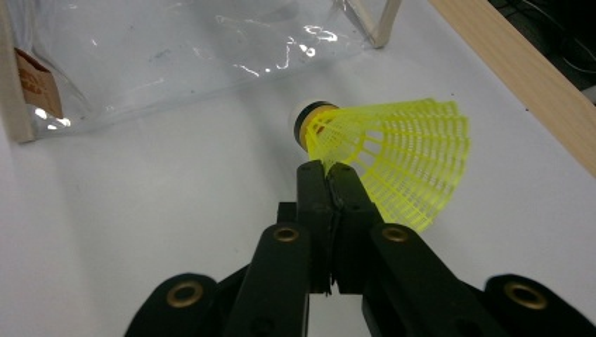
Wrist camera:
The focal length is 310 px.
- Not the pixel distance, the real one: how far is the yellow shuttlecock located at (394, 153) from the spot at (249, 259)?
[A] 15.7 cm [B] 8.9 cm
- B
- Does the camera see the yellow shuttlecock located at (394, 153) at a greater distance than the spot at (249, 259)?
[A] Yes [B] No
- B
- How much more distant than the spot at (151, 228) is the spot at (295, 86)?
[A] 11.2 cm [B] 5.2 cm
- B
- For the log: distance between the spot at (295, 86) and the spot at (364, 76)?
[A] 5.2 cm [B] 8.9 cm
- A
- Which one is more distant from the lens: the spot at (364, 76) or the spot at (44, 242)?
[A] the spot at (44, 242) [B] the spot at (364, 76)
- B
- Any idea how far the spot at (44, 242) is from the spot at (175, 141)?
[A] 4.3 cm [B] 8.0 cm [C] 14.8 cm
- B
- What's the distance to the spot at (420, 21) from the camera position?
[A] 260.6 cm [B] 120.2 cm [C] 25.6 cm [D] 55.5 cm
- C
